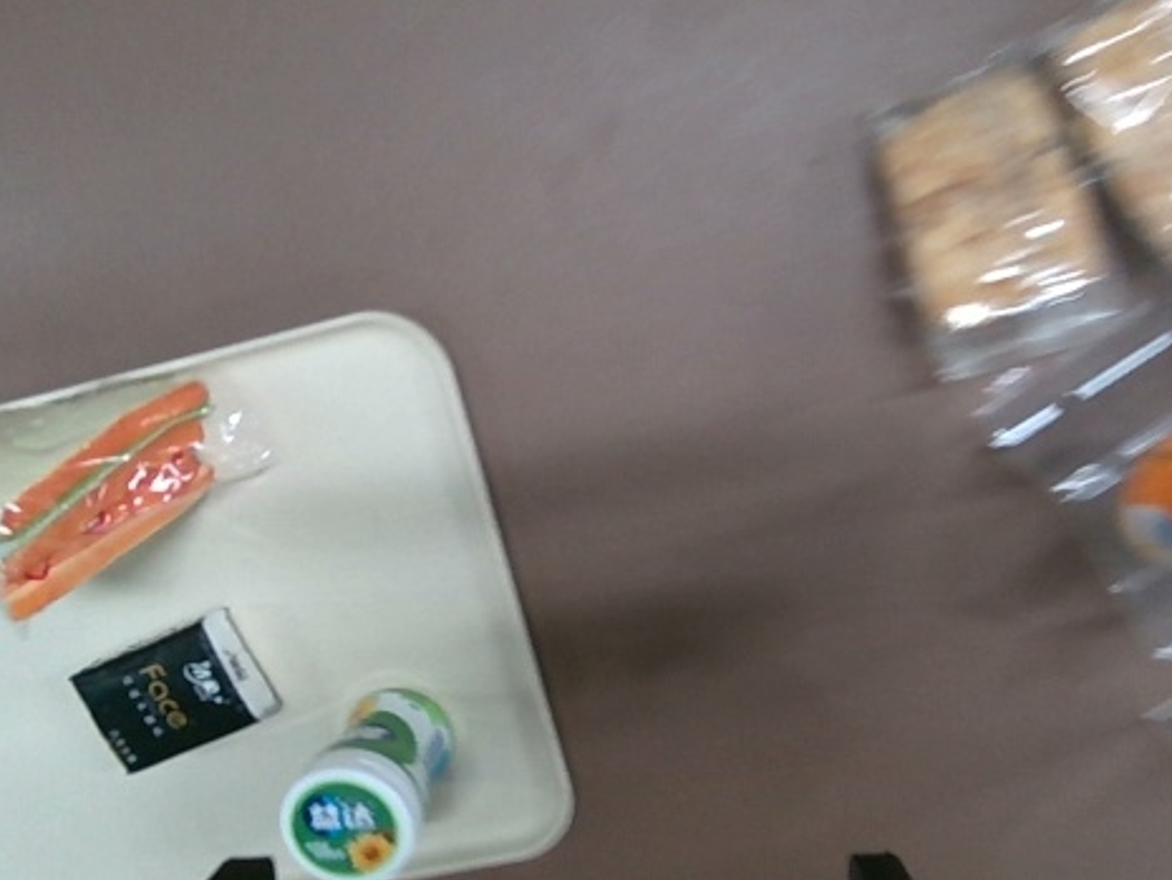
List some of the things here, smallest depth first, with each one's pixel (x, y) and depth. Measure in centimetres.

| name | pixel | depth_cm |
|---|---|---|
| plastic wrapped cracker | [999, 230] | 35.1 |
| black eraser | [197, 684] | 43.8 |

